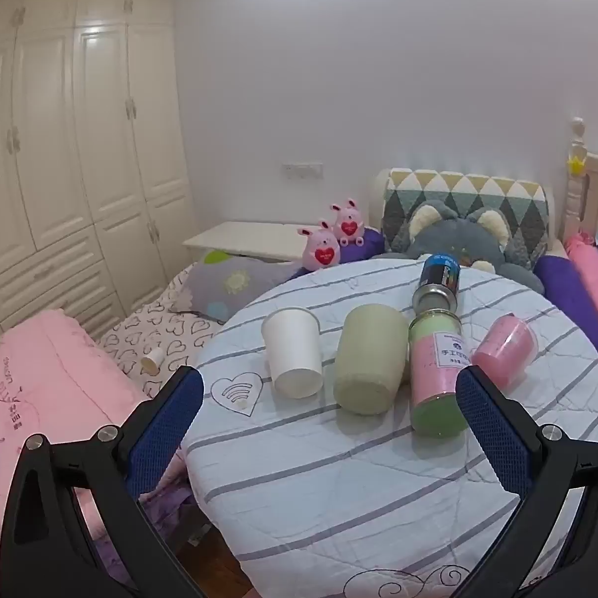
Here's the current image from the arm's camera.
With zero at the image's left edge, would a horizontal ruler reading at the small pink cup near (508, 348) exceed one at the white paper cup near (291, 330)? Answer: Yes.
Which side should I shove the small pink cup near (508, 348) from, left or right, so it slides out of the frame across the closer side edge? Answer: Left.
